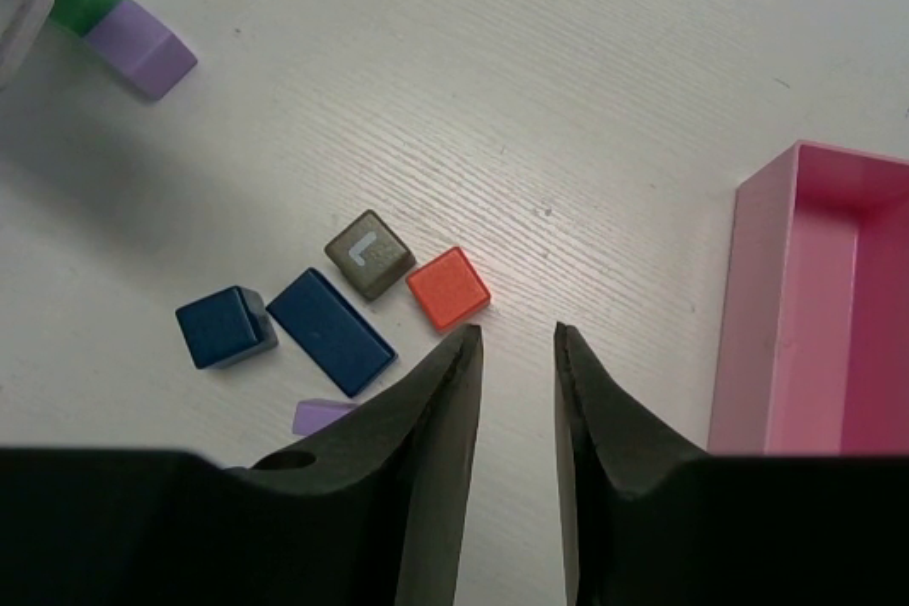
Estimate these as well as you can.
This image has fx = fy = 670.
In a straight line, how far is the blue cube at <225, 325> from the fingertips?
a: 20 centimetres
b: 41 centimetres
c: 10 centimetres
a
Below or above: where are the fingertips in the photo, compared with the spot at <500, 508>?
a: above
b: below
a
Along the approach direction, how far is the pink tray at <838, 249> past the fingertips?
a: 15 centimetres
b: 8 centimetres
a
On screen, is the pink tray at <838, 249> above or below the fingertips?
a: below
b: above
b
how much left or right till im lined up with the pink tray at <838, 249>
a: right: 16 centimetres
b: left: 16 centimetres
a
